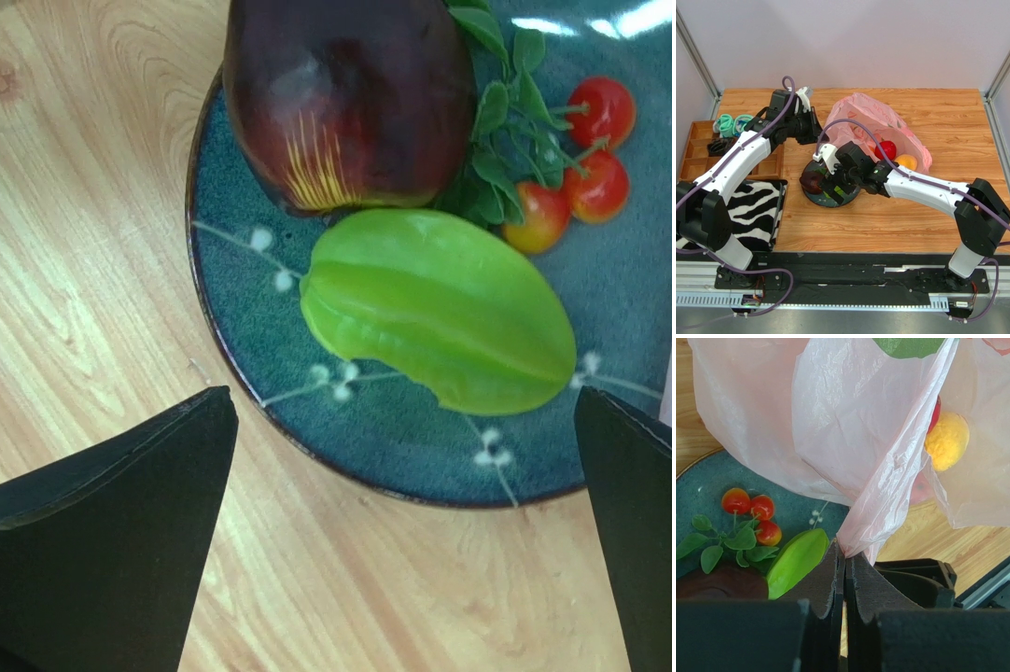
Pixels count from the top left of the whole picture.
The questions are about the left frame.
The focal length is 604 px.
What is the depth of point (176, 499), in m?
0.111
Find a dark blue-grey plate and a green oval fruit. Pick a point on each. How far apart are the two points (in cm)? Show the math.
Dark blue-grey plate: pixel (658, 294), depth ≈ 23.6 cm
Green oval fruit: pixel (441, 308), depth ≈ 19.0 cm
Difference in the image plane ≈ 8.9 cm
Depth difference = 23.6 - 19.0 = 4.6 cm
Total distance = √(difference in the image plane² + depth difference²) = √(8.9² + 4.6²) = 10.0 cm
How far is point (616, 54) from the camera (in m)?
0.221
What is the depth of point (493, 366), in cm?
19.6
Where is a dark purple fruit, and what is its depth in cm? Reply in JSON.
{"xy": [349, 91], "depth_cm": 15.4}
